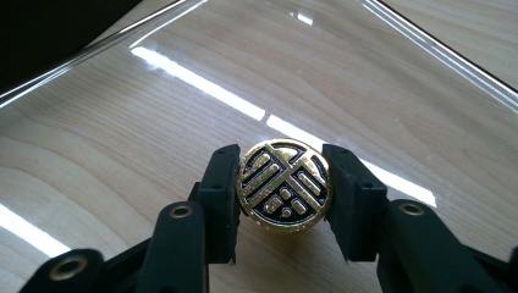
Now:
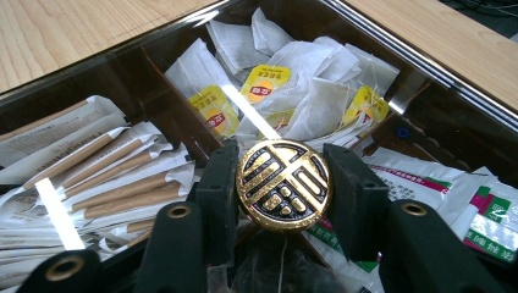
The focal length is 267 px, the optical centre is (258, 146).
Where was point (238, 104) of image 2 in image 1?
out of view
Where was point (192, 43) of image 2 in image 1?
out of view
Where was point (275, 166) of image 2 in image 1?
moved
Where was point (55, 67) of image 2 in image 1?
out of view
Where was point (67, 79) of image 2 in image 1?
out of view
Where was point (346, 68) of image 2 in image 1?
out of view
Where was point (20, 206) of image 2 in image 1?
out of view
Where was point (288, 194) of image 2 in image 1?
moved
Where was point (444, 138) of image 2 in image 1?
out of view
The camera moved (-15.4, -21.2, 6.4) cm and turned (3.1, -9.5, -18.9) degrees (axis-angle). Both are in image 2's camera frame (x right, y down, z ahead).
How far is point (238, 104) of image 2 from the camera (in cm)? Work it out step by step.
Same point in image 1: out of view, so can't triangulate
Estimated depth ≈ 16.1 cm
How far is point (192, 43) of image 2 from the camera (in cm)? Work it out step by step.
Same point in image 1: out of view, so can't triangulate
Estimated depth ≈ 17.4 cm
